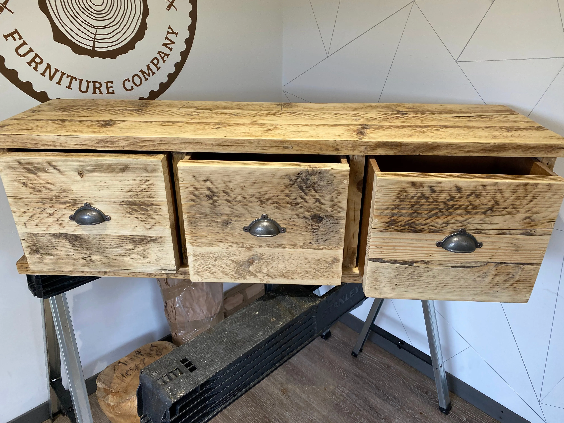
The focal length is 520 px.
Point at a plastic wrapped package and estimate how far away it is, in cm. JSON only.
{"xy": [191, 307], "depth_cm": 190.3}
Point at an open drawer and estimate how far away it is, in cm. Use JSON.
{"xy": [264, 214], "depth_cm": 111.6}
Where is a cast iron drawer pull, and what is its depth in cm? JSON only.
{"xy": [459, 242], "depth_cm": 109.3}
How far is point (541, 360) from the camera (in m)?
1.614
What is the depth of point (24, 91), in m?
1.457
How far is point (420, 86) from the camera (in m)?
1.622
